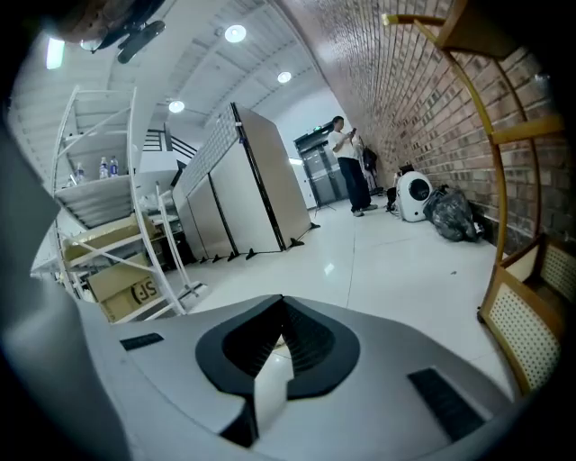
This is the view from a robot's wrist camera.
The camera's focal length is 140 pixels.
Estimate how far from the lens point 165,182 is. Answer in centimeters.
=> 312.2 cm
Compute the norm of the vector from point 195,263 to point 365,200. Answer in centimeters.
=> 335.0 cm
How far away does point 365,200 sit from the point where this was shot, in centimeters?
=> 184.4 cm
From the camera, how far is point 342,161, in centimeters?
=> 173.9 cm
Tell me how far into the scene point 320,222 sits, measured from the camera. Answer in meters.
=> 2.242 m
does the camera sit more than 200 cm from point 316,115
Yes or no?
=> yes
